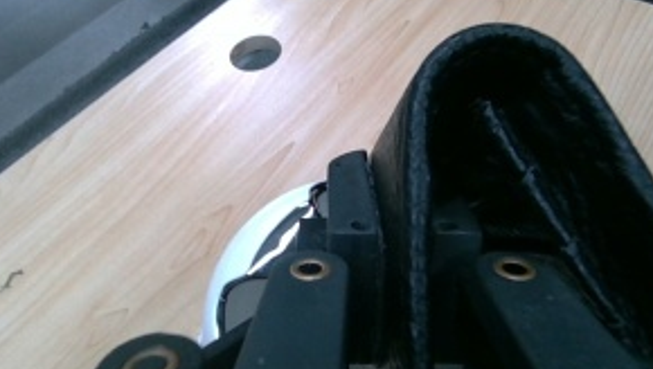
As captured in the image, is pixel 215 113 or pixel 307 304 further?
pixel 215 113

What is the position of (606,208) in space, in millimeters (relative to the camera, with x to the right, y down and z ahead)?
(53, 4, 92)

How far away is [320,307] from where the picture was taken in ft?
0.21

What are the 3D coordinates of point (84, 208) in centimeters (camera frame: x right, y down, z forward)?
(-18.9, 1.8, 38.4)

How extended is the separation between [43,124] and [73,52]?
27.0 cm

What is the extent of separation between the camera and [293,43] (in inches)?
18.16

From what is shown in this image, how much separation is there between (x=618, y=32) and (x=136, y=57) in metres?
1.26

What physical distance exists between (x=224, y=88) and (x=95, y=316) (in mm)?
214

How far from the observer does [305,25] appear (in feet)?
1.56

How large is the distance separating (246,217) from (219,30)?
0.729 ft

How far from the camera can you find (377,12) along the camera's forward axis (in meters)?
0.47

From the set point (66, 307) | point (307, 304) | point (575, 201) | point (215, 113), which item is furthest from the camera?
point (215, 113)

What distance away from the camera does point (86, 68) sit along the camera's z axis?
4.495ft

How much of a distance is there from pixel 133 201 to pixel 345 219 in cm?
33.4

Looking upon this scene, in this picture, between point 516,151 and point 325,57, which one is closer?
point 516,151

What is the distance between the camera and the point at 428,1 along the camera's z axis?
0.47 meters

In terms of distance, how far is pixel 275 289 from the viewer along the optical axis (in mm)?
69

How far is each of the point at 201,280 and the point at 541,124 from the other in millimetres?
283

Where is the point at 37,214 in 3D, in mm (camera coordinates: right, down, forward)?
(-226, 24, 385)

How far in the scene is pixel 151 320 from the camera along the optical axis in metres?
0.33

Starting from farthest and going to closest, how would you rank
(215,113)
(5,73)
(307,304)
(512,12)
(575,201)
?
(5,73) > (512,12) > (215,113) > (575,201) > (307,304)

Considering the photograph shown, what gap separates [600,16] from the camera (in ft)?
1.43

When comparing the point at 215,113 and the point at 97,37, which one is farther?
the point at 97,37
